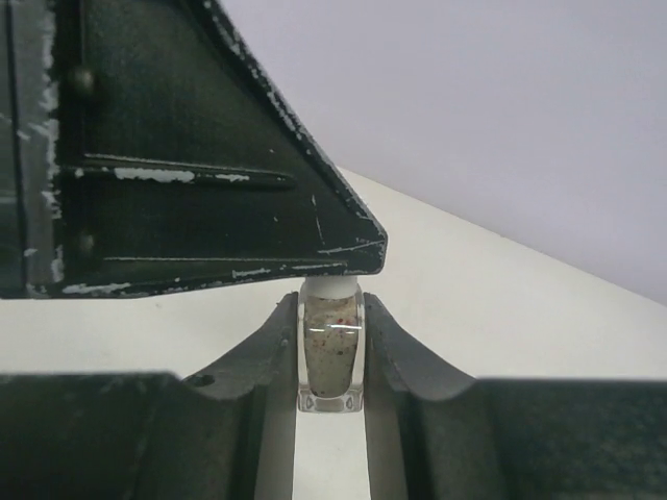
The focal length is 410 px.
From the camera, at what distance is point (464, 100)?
625mm

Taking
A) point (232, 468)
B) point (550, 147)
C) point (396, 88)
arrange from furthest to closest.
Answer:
point (396, 88) → point (550, 147) → point (232, 468)

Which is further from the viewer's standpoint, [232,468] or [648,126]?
[648,126]

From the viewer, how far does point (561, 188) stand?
2.123ft

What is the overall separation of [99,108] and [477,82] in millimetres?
631

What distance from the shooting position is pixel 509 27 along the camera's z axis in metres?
0.541

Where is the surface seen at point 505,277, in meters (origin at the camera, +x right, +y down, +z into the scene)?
(0.286, 0.037, 0.677)

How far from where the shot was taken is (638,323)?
0.660 m

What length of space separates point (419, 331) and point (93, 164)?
1.783 feet

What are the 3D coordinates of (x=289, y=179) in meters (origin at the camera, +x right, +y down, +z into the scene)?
(-0.011, -0.019, 0.102)

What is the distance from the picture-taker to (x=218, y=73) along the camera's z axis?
3.34 inches

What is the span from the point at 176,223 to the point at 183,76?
1.18 inches

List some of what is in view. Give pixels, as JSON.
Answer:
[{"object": "small clear bottle", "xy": [331, 359]}]

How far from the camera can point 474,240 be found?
72.4 cm

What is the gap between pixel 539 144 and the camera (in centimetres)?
62.0

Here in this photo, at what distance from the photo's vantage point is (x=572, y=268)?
723mm

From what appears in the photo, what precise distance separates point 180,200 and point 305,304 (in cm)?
5.2

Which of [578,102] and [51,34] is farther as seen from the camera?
[578,102]
